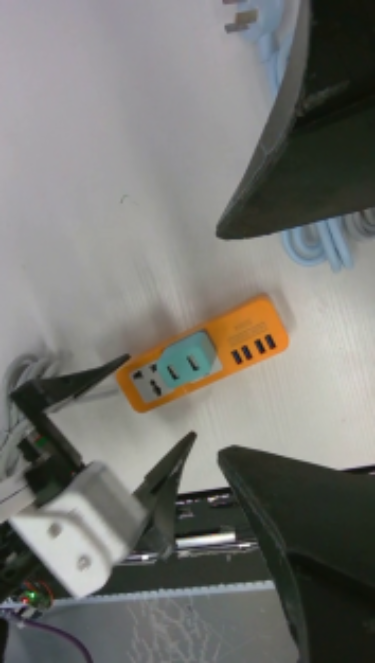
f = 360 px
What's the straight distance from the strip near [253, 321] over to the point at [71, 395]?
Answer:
6.1 inches
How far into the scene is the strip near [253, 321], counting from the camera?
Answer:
12.0 inches
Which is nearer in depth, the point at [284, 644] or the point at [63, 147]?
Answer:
the point at [63, 147]
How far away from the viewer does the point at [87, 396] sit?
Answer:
15.1 inches
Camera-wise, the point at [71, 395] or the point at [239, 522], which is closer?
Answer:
the point at [71, 395]
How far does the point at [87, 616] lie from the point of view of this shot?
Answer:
18.1 inches
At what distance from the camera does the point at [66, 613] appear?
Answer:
18.4 inches
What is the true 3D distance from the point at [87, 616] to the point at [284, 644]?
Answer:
9.8 inches
